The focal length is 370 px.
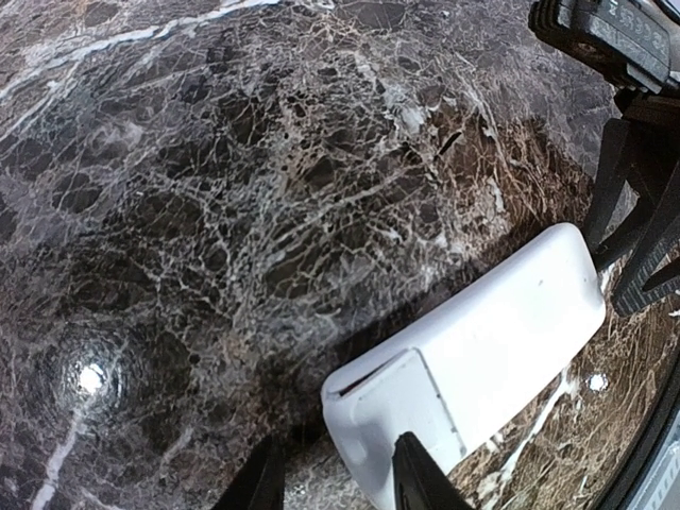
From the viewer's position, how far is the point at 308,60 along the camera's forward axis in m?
0.133

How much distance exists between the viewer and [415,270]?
13.3 cm

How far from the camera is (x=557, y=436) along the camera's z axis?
14.4 centimetres

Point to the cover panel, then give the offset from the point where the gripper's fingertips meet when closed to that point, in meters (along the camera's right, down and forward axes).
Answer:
[392,398], offset (0.017, -0.010, 0.014)

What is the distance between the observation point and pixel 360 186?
0.431ft

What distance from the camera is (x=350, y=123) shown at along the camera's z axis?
0.438 ft

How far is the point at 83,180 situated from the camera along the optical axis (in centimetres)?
10.6

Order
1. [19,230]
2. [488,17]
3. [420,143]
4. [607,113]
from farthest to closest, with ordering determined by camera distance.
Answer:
[607,113] → [488,17] → [420,143] → [19,230]

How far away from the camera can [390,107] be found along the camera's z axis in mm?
139

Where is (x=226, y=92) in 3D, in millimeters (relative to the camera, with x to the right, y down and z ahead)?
(-39, -61, 123)

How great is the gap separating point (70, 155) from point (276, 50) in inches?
3.51

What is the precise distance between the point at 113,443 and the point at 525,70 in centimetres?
25.8

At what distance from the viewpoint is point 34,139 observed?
10.1cm

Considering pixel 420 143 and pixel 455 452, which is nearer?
pixel 455 452

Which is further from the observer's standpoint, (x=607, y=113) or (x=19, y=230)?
(x=607, y=113)

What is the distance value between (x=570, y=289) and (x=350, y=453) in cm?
10.7

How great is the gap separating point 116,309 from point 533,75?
0.756 ft

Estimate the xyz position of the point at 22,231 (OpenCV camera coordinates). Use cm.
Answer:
(-11.0, -0.9, 9.8)
